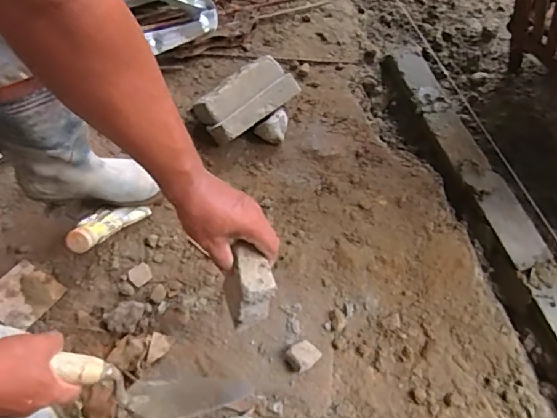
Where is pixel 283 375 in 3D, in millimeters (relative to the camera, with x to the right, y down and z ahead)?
(12, 263, 782)

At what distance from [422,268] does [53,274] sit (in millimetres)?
663

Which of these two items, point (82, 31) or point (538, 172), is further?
point (538, 172)

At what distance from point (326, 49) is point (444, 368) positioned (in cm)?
81.7

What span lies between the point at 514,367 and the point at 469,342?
0.079 metres

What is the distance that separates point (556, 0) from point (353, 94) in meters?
0.485

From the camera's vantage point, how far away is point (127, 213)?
3.061 feet

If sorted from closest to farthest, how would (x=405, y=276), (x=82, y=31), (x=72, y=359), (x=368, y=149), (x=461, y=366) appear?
1. (x=82, y=31)
2. (x=72, y=359)
3. (x=461, y=366)
4. (x=405, y=276)
5. (x=368, y=149)

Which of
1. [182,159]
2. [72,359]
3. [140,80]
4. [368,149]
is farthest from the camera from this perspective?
[368,149]

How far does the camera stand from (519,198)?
934 millimetres

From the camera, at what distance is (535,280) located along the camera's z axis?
825 millimetres

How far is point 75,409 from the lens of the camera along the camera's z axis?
0.789 meters

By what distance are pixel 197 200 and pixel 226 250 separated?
0.237ft

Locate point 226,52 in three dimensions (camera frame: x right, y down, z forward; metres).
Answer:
(-0.126, -0.396, 1.230)

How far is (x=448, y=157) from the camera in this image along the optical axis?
3.228 feet

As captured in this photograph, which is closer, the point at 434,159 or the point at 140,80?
the point at 140,80

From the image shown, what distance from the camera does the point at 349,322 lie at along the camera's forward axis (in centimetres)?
81.7

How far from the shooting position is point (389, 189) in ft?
3.135

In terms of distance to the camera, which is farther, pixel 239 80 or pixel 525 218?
pixel 239 80

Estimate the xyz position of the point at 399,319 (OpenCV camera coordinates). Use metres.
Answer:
(0.210, 0.187, 0.815)

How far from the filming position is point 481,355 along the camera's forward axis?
30.33 inches

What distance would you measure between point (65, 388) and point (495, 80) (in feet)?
3.707

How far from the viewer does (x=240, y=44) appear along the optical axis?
4.045 feet
